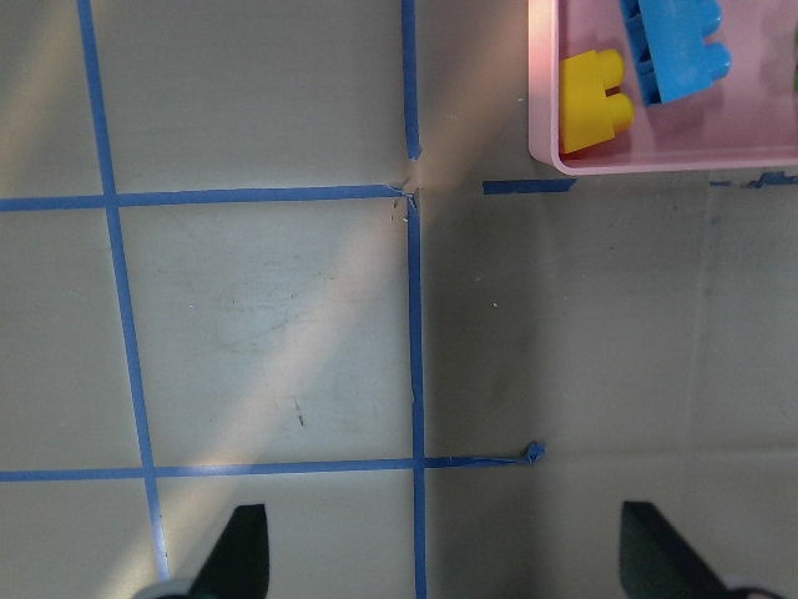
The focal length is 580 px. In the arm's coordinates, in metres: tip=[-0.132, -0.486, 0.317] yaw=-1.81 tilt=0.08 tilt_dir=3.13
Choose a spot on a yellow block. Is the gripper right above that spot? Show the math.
Yellow block: at (594, 115)
Where the gripper would land: (412, 296)
Offset right in the image ≈ 0.132 m
Offset up in the image ≈ 0.136 m
Image right, in the arm's axes = (cos(yaw), sin(yaw)) = (cos(-1.81), sin(-1.81)) = (-0.237, -0.972)
Image up, in the arm's axes = (-sin(yaw), cos(yaw)) = (0.972, -0.237)
Move = offset right · image right + offset up · image up = 0.132 · (-0.237, -0.972) + 0.136 · (0.972, -0.237) = (0.101, -0.161) m
Target = tip + move = (-0.132, -0.486) + (0.101, -0.161) = (-0.031, -0.647) m
Length of the move = √(0.101² + (-0.161)²) = 0.190 m
Lined up (within 0.02 m)? 0.190 ≥ 0.02, so no
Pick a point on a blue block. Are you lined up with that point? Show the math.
Blue block: at (677, 65)
Where the gripper would land: (412, 296)
Offset right in the image ≈ 0.189 m
Offset up in the image ≈ 0.169 m
Image right, in the arm's axes = (cos(yaw), sin(yaw)) = (cos(-1.81), sin(-1.81)) = (-0.237, -0.972)
Image up, in the arm's axes = (-sin(yaw), cos(yaw)) = (0.972, -0.237)
Move = offset right · image right + offset up · image up = 0.189 · (-0.237, -0.972) + 0.169 · (0.972, -0.237) = (0.119, -0.224) m
Target = tip + move = (-0.132, -0.486) + (0.119, -0.224) = (-0.013, -0.710) m
Length of the move = √(0.119² + (-0.224)²) = 0.254 m
Lined up (within 0.02 m)? 0.254 ≥ 0.02, so no
